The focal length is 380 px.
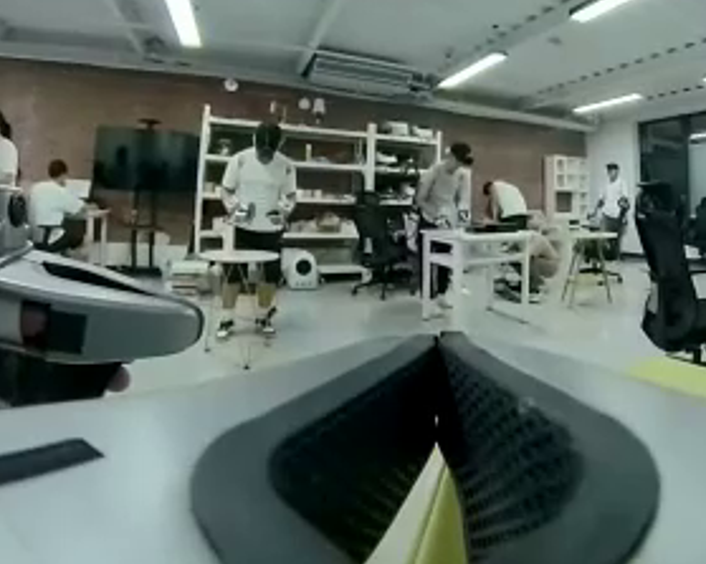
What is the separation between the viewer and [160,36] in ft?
11.85

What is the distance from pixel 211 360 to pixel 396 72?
375.8 cm

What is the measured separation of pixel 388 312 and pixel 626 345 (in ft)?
6.60

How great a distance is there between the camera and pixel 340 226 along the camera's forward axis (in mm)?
4678

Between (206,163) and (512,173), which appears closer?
(206,163)

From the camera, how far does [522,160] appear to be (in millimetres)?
5073

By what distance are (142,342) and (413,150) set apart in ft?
16.57

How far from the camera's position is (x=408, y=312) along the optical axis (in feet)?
11.95

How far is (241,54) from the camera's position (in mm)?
3972

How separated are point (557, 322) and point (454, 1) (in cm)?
303.0

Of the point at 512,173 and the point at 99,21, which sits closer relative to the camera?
the point at 99,21

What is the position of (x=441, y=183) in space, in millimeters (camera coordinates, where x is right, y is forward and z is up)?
(729, 3075, 804)

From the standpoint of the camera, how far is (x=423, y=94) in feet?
15.04

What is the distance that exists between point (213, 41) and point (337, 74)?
1.48 metres

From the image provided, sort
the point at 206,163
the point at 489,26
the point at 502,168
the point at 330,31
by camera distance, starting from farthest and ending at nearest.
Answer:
1. the point at 502,168
2. the point at 206,163
3. the point at 330,31
4. the point at 489,26

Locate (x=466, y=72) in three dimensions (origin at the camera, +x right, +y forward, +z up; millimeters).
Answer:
(1189, 3562, 2234)

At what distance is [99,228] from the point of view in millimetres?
4199

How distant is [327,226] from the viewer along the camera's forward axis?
4.66 m

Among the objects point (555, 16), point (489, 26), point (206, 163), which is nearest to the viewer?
point (555, 16)

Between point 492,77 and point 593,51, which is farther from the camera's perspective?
point 492,77

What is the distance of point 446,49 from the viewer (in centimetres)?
378.6

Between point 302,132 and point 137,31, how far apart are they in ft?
7.19

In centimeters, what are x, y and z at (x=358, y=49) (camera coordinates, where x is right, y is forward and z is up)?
(-4.1, 403.6, 273.8)
